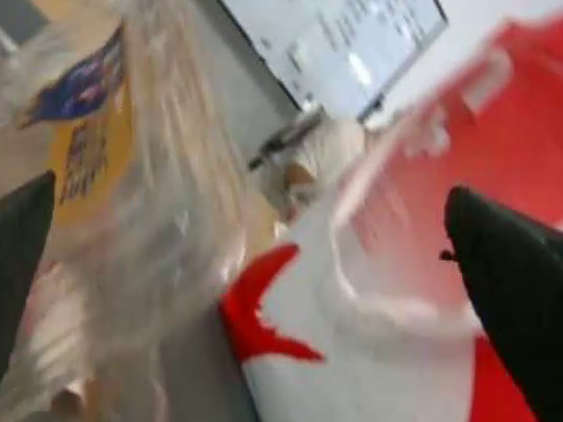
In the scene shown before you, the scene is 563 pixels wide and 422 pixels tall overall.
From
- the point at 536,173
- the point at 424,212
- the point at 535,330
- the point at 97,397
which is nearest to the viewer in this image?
the point at 535,330

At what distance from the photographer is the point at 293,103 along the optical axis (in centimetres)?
317.0

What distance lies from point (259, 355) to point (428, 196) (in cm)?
14.6

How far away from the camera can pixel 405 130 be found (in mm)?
342

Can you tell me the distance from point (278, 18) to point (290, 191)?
3.420 ft

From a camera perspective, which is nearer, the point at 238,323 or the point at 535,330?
the point at 535,330

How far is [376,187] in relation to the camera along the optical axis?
0.338 metres

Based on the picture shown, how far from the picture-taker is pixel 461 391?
0.901ft

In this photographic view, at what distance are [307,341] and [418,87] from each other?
3.105m

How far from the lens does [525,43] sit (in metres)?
0.299

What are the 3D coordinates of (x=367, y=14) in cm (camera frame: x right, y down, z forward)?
(48.1, -85.6, 302.1)

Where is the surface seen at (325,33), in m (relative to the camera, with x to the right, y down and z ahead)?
(0.243, -0.780, 3.017)

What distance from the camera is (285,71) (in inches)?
119.40

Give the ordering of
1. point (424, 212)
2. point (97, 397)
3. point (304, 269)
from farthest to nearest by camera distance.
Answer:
point (304, 269) → point (424, 212) → point (97, 397)

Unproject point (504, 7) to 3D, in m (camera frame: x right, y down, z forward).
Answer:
(1.303, -0.906, 3.199)

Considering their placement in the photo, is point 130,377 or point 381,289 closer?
point 130,377

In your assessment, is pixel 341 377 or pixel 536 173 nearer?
pixel 536 173

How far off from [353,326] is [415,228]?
0.189ft

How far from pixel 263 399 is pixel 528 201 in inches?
7.68

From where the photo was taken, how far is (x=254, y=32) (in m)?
2.856

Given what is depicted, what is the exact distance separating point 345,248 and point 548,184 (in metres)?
0.121

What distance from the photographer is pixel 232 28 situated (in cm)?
298.6

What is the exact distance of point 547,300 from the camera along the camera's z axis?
0.097 meters
